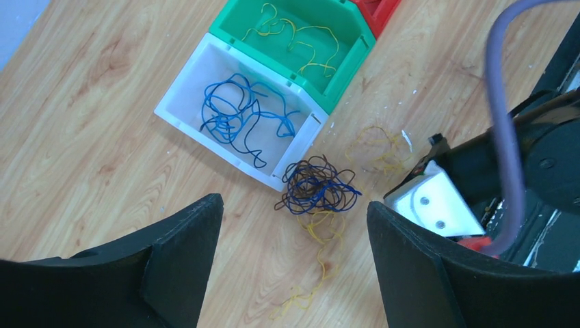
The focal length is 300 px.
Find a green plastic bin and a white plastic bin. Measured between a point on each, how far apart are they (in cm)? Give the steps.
Green plastic bin: pixel (284, 52), depth ≈ 43.3 cm
White plastic bin: pixel (216, 61), depth ≈ 39.6 cm
Difference in the image plane ≈ 9.4 cm
Depth difference = 43.3 - 39.6 = 3.7 cm
Total distance = sqrt(difference in the image plane^2 + depth difference^2) = sqrt(9.4^2 + 3.7^2) = 10.1 cm
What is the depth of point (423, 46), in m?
0.424
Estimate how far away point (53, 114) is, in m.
0.451
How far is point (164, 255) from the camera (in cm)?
8.6
